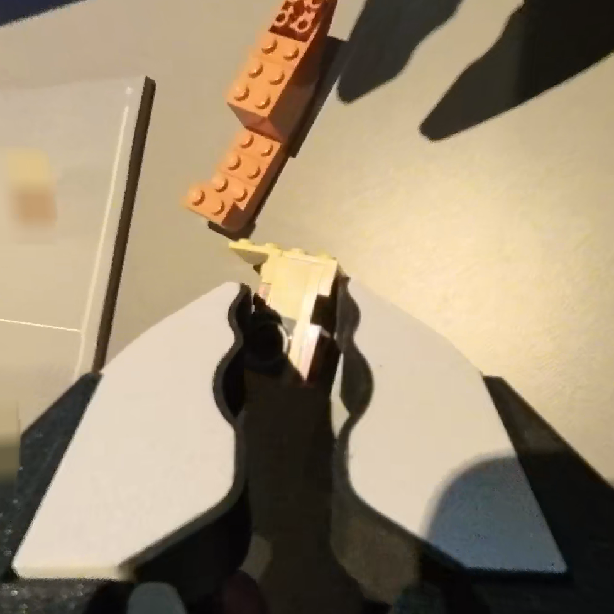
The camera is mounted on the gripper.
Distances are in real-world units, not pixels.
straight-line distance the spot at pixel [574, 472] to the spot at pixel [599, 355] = 0.060 m
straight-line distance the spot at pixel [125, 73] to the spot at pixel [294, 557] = 0.181 m
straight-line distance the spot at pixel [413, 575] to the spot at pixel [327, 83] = 0.145 m
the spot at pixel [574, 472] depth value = 0.075 m
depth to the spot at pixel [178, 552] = 0.064 m
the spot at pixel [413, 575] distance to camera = 0.065 m
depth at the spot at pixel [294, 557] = 0.139 m
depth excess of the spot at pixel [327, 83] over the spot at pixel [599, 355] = 0.040 m
